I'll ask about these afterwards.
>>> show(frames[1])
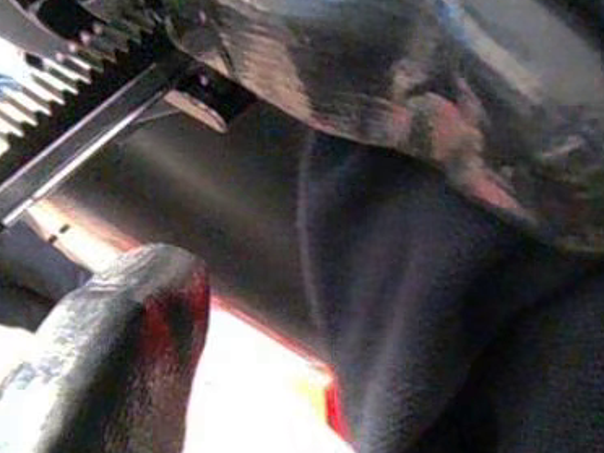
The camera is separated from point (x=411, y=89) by 6.7 cm.
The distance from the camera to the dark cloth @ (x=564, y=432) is 7.7 cm.
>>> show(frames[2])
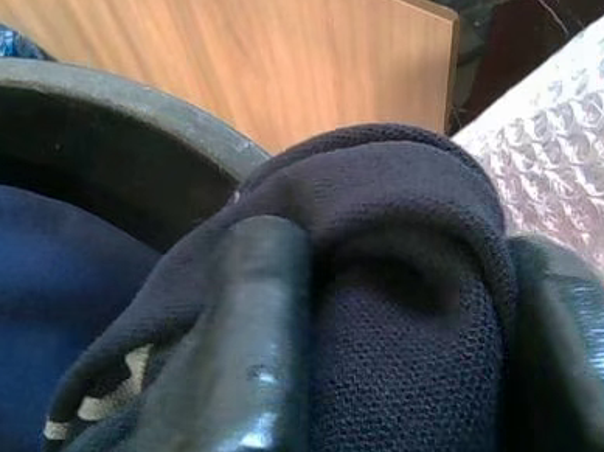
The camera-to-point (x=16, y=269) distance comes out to 18.8 cm.
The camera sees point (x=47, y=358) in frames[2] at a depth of 18.0 cm.
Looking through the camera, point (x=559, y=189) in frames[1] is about 6.1 cm away.
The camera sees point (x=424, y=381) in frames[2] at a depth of 7.1 cm.
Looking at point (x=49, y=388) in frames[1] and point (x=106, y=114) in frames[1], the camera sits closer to point (x=49, y=388) in frames[1].
